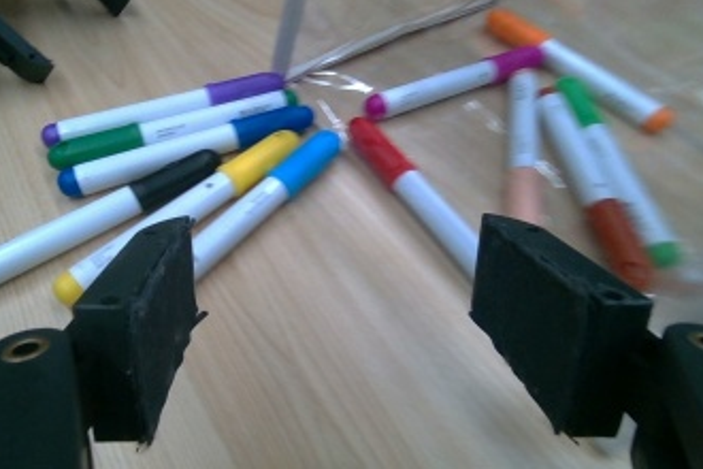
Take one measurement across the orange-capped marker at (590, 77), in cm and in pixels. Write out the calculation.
True size ≈ 13.2 cm
Endpoints: (488, 14), (667, 125)
Apparent size = √((667 − 488)² + (125 − 14)²) = 211 px
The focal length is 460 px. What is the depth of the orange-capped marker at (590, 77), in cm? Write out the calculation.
Distance = focal length × true size / apparent size = 460 × 13.2 / 211 = 28.8 cm
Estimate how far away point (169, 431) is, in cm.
17.0
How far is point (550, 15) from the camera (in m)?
0.35
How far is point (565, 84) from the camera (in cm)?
28.1
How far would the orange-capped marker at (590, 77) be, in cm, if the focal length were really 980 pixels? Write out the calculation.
Distance = focal length × true size / apparent size = 980 × 13.2 / 211 = 61.3 cm
